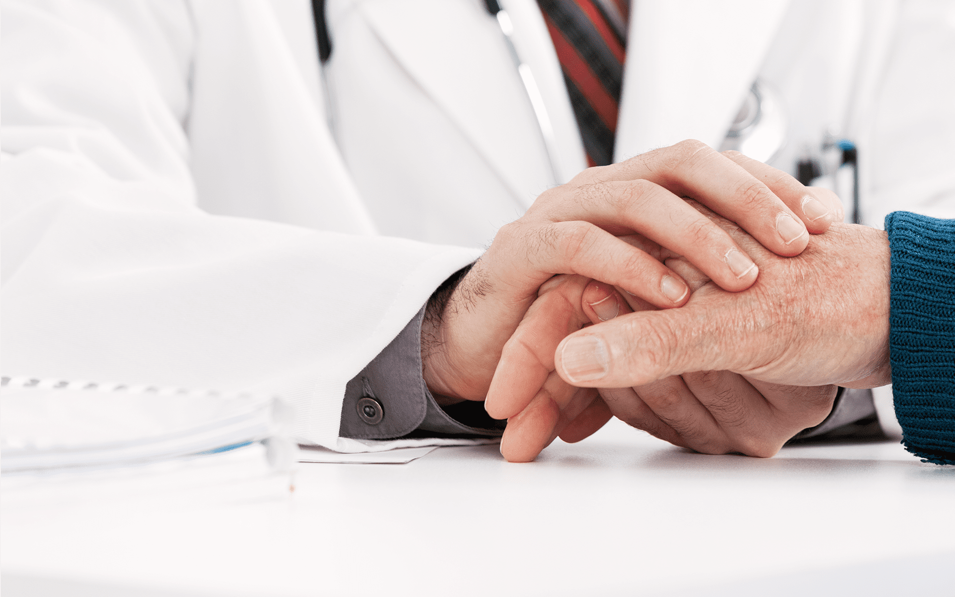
Any idea how wide the gray shirt cuff @ (407, 398) is?
a. 14.2 cm
b. 6.6 cm
b. 6.6 cm

